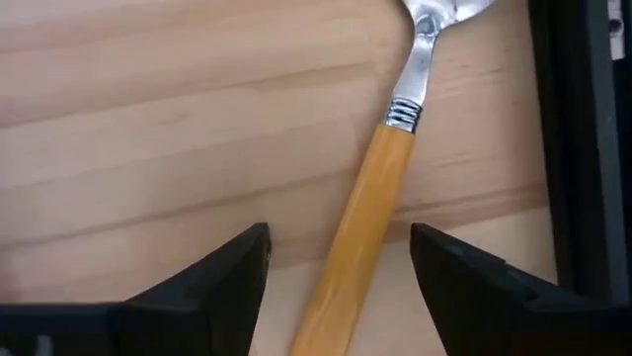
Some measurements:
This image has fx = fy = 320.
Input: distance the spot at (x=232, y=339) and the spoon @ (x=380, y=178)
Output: ~6.3 centimeters
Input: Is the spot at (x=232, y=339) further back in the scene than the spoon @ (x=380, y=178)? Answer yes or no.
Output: no
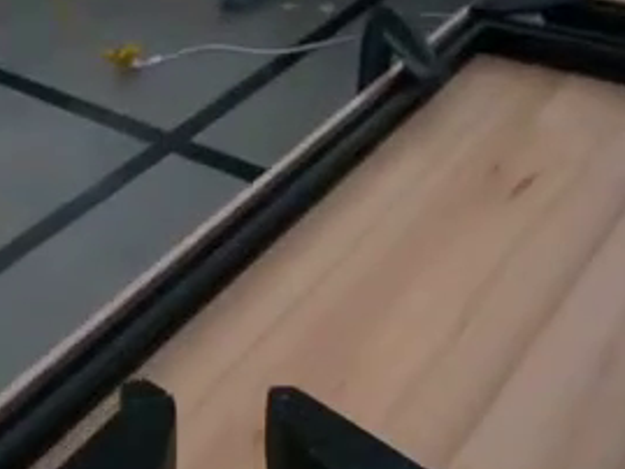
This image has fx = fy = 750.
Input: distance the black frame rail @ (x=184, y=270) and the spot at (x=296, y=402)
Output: ~26.7 centimeters
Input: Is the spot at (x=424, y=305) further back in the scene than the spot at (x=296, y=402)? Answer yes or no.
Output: yes
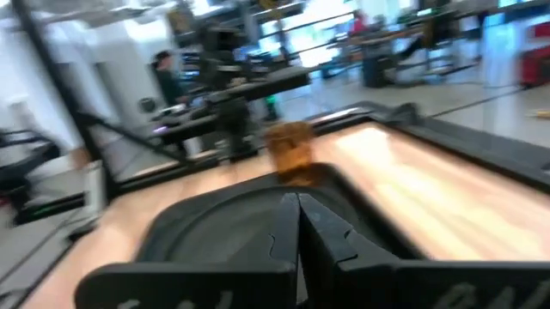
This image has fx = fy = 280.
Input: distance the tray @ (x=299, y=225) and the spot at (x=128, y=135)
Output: ~74.4 centimeters
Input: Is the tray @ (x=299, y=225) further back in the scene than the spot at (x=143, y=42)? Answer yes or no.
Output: no
